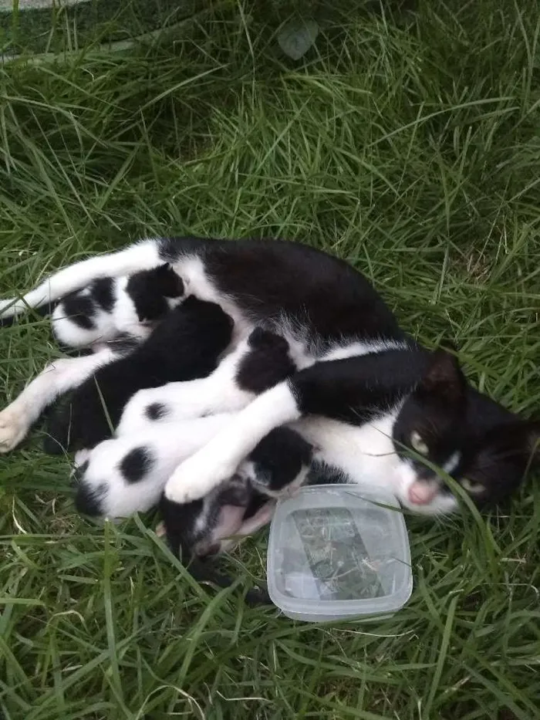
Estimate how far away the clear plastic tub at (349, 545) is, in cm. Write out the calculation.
Opposite edges: (266, 553), (410, 553)
Actual span ≈ 12.4 cm
Span in pixels = 410 − 266 = 144 px
Focal length ≈ 770 px
Depth = focal length × actual span / span in pixels = 770 × 12.4 / 144 = 66.3 cm
